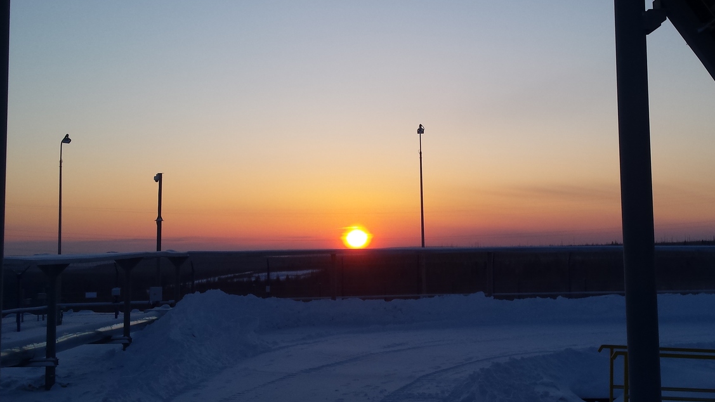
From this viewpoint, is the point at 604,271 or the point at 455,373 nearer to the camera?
the point at 455,373

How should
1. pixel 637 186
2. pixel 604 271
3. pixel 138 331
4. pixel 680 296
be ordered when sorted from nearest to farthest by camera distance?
pixel 637 186
pixel 138 331
pixel 680 296
pixel 604 271

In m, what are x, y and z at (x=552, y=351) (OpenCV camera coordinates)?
(4.74, 3.66, 17.12)

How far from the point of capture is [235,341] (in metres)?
18.2

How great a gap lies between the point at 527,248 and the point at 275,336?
11690 millimetres

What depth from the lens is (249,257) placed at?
28.1m

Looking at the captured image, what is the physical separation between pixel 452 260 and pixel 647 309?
58182 mm

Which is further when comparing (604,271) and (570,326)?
(604,271)

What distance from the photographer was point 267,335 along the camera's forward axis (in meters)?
22.1

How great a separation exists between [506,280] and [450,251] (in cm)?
3740

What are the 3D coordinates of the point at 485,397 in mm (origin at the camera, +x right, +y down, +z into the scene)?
(2051, 3141, 11316)

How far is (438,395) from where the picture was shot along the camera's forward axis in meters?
12.4

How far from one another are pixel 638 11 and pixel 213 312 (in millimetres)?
15522

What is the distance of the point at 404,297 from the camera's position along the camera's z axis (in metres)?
27.5

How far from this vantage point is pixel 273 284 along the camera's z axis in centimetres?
5430

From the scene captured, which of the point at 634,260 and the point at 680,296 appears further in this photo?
the point at 680,296

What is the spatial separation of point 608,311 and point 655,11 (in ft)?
63.7

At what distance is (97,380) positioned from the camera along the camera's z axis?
53.2ft

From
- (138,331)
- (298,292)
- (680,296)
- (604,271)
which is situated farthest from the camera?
(604,271)

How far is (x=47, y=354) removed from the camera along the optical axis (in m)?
15.3

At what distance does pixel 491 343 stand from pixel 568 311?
763 cm

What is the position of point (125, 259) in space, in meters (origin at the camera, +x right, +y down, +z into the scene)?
(-6.25, 1.56, 19.50)

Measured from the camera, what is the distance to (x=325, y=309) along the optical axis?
25104mm
